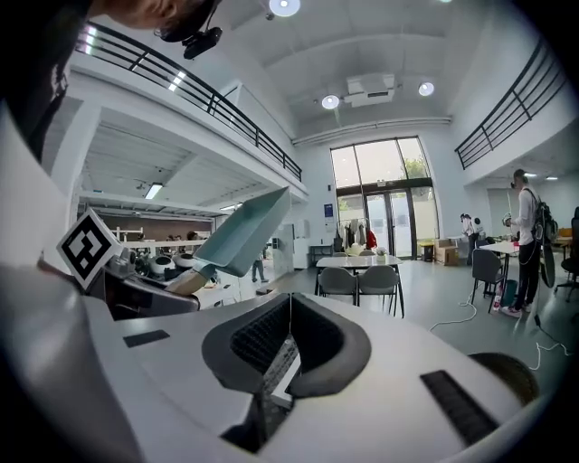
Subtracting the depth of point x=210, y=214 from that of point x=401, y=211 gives 1.75 m.
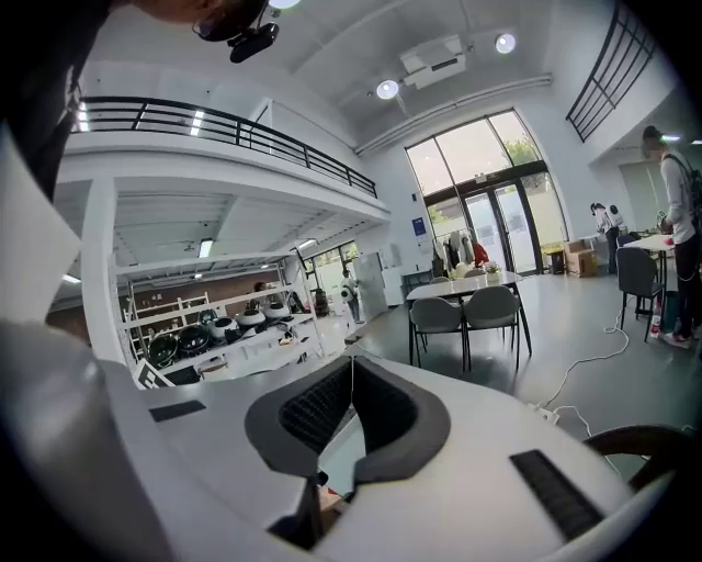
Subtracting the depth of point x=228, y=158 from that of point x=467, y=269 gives 2.08 m.
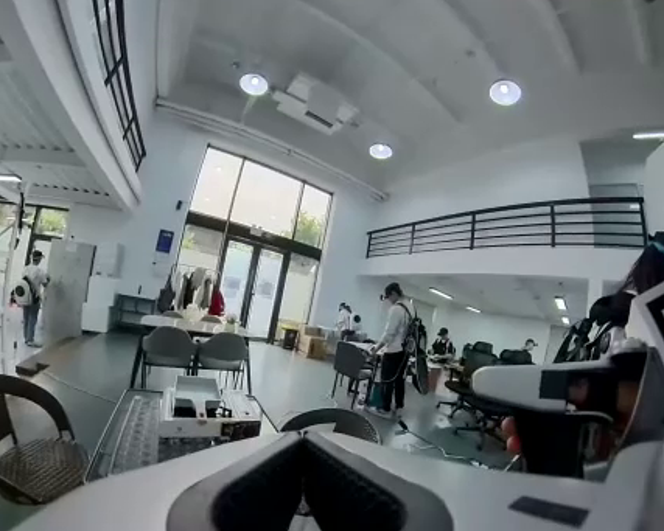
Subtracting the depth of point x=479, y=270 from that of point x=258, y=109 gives 1.03 m.
